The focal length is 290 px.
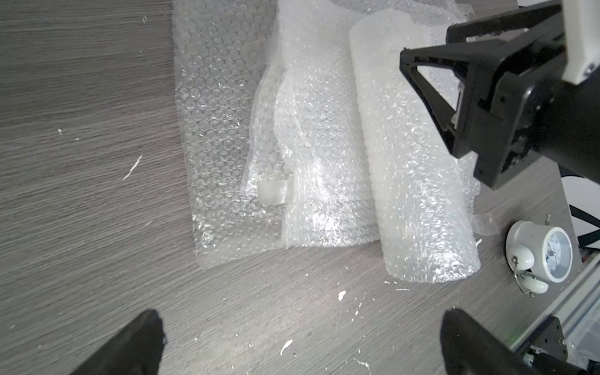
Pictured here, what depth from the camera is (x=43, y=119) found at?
0.216 metres

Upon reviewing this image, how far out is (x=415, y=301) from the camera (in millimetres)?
380

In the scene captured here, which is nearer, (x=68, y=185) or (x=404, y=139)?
(x=68, y=185)

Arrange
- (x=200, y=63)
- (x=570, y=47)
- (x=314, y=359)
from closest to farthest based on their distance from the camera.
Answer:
(x=570, y=47) < (x=200, y=63) < (x=314, y=359)

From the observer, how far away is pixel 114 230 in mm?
237

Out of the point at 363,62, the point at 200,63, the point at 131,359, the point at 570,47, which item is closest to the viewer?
the point at 131,359

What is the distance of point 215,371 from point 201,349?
24 millimetres

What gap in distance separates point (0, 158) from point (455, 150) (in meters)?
0.311

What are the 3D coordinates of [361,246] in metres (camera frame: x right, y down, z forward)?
(0.072, 0.063, 0.346)

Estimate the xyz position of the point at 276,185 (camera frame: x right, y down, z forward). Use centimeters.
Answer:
(-2.3, -0.3, 29.3)

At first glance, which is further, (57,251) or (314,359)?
(314,359)

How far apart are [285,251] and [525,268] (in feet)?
1.206

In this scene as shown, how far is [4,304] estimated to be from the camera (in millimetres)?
207

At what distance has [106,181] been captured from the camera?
235mm

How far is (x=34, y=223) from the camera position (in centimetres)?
21.4

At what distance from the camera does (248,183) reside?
0.281 m

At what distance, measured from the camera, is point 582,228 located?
2.033 ft

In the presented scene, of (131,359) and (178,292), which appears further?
(178,292)

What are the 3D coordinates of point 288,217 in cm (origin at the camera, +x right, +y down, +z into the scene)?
(-1.1, 2.6, 29.2)

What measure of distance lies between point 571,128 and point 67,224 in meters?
0.319

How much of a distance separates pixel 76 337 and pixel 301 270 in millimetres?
191

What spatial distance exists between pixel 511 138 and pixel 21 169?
0.316 m

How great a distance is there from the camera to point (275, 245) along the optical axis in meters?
0.288
